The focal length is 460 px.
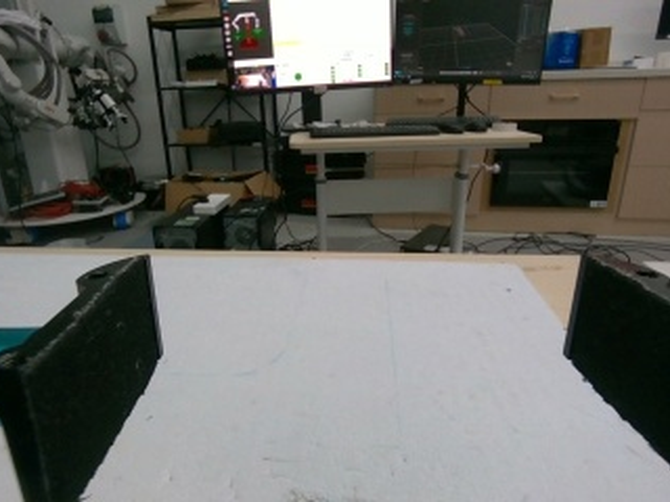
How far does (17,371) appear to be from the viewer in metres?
0.05

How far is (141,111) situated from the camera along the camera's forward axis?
3230mm

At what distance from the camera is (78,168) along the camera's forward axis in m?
2.84

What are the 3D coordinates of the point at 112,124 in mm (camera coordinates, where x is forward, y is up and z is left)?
(2757, 790, 1392)

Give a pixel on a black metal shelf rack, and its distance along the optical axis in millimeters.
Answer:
(162,103), 2895 millimeters

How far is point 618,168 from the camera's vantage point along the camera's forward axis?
2.39 meters

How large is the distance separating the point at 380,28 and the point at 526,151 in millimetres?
1229

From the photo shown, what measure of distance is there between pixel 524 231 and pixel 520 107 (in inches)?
26.20

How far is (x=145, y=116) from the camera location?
3235 millimetres

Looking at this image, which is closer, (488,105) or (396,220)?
(488,105)

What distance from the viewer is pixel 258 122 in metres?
3.02

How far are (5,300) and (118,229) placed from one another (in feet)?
8.53

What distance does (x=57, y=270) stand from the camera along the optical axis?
43.8 cm

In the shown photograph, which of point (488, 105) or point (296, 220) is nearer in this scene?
point (488, 105)

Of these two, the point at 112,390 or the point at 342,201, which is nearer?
the point at 112,390

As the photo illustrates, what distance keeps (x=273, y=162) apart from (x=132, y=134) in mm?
1130

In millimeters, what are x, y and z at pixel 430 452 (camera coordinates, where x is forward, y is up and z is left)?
(214, -95, -44)

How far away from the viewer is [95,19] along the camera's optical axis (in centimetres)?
304.9
